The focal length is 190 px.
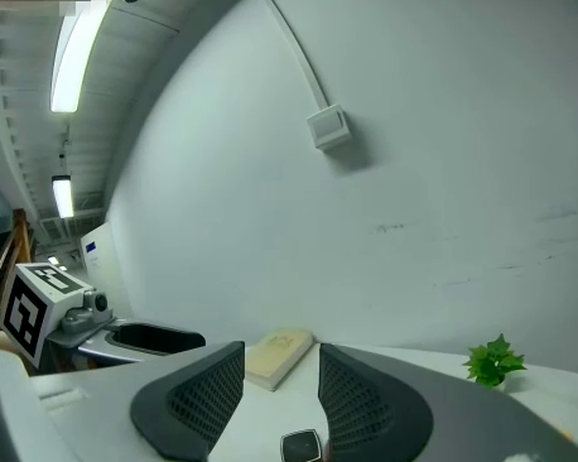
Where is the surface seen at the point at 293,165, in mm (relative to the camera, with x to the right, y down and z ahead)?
(13, -182, 530)

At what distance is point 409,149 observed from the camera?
1.240 feet

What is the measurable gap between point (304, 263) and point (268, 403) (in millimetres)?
378

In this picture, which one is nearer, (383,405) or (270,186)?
(383,405)

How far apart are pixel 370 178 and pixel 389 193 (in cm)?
5.6

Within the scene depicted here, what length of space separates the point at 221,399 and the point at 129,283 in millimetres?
2662

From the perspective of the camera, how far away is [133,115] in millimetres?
1213

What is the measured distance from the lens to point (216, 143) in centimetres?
68.4

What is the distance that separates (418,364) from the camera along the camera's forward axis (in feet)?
1.084

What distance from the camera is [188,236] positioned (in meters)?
0.869

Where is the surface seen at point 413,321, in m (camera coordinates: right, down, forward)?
(0.313, 0.216, 0.397)

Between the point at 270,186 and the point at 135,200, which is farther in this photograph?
the point at 135,200

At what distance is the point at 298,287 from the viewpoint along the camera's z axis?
22.36 inches

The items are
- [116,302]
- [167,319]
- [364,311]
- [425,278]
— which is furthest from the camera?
[116,302]

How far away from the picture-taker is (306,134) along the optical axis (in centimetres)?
49.9

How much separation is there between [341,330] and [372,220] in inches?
12.73

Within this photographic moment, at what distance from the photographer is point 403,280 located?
1.343 feet

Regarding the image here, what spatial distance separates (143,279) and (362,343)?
182.2cm

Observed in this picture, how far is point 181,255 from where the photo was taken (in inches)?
37.11

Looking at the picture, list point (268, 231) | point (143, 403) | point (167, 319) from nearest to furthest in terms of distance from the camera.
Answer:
point (143, 403), point (268, 231), point (167, 319)

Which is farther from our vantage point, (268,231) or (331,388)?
(268,231)

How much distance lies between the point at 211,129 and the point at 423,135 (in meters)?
0.708

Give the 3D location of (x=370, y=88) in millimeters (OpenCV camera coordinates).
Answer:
(196, -347, 399)
